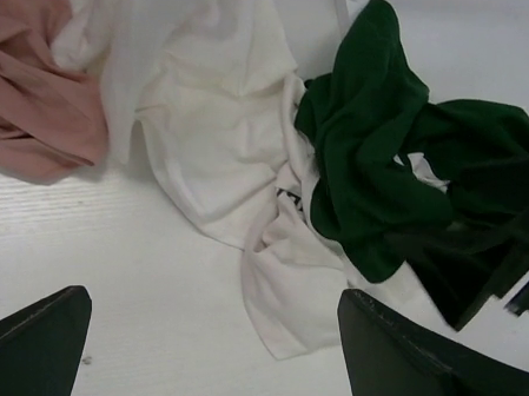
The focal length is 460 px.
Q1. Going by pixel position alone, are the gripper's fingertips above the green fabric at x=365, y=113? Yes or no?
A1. No.

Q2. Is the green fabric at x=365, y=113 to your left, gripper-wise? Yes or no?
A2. no

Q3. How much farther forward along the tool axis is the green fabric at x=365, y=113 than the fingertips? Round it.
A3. The green fabric at x=365, y=113 is 23cm ahead.

